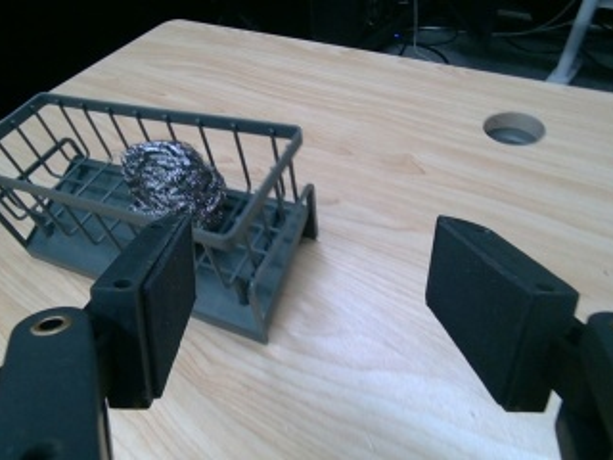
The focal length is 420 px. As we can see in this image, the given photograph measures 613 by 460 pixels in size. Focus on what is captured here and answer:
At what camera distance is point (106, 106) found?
29.6 cm

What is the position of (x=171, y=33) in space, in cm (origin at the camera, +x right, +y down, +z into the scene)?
(-20.6, -29.9, 61.9)

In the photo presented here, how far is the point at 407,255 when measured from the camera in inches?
11.94

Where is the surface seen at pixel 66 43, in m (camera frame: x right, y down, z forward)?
(-0.585, -0.455, 0.970)

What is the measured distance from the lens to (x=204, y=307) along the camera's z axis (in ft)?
0.901

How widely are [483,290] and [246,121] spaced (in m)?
0.202

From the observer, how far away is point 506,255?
83 millimetres

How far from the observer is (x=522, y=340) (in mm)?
73

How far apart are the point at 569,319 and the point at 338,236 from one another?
251 mm

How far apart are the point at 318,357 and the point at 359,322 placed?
35 millimetres

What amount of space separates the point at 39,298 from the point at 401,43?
1.844 meters

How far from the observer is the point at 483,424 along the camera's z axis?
229mm

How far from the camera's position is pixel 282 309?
0.284 metres

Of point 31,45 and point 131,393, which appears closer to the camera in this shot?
point 131,393

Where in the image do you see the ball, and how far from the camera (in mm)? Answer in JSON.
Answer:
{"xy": [171, 181], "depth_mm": 235}

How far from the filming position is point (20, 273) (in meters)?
0.331

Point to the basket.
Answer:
[66,152]

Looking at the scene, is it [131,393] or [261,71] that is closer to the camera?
[131,393]

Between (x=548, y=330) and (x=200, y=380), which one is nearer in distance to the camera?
(x=548, y=330)
